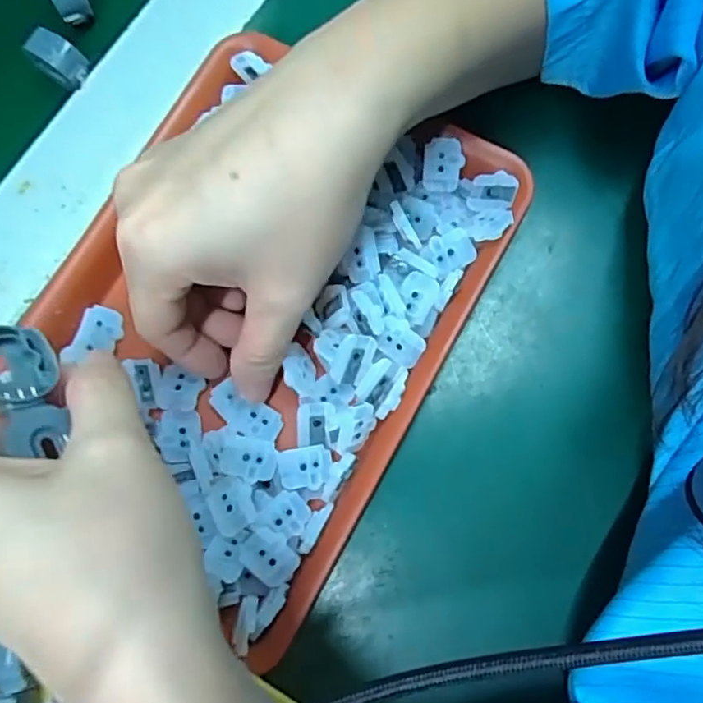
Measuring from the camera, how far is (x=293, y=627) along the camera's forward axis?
210 millimetres

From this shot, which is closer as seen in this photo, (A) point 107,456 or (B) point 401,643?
(A) point 107,456

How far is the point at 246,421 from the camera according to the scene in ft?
0.78

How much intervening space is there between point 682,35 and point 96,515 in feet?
0.82

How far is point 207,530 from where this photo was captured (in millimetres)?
226

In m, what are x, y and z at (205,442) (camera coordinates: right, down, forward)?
(-0.059, 0.037, 0.238)

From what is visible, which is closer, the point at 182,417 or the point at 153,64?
the point at 182,417

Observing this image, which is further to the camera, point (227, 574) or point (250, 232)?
point (227, 574)

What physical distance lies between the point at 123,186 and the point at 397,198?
10.8 cm

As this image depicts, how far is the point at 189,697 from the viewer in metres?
0.13

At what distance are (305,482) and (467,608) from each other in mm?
87

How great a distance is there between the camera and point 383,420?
0.760 feet

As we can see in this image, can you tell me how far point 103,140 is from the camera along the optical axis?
11.70 inches

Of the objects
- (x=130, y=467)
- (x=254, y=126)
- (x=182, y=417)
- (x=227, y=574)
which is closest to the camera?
(x=130, y=467)

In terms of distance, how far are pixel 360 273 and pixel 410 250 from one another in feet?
0.08

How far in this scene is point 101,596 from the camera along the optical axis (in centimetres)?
13.9

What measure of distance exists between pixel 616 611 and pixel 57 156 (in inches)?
12.06

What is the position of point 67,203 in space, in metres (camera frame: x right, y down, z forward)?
(-0.132, -0.068, 0.289)

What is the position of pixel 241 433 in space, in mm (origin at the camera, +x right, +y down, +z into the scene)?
(-44, 33, 236)

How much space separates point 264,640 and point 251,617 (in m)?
0.01

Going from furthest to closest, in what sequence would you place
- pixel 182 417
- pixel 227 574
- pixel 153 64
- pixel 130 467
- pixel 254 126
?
1. pixel 153 64
2. pixel 182 417
3. pixel 227 574
4. pixel 254 126
5. pixel 130 467

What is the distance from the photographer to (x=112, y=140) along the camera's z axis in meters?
0.30

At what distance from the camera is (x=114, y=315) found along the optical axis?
263mm
